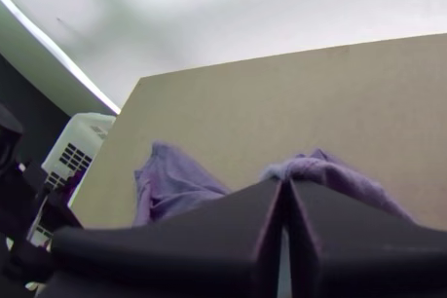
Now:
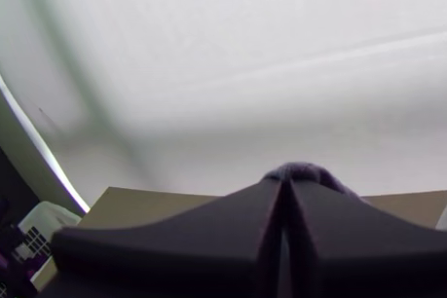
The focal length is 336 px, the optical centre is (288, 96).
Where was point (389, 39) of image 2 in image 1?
out of view
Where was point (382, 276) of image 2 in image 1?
on the gripper
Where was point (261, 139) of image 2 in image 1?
out of view
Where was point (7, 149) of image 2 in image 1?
[31, 77]
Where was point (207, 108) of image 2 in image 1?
out of view
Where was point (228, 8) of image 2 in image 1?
out of view
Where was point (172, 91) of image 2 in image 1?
out of view
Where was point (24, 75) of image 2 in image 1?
out of view
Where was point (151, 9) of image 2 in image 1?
out of view
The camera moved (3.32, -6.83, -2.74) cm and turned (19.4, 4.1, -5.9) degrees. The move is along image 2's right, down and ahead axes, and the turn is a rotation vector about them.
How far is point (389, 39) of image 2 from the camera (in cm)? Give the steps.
Match in image 1: out of view, so can't triangulate
Depth by eye ≈ 44.2 cm
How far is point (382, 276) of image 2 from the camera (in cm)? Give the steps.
Match in image 1: it moves with the camera, so can't triangulate
Depth by eye ≈ 3.6 cm
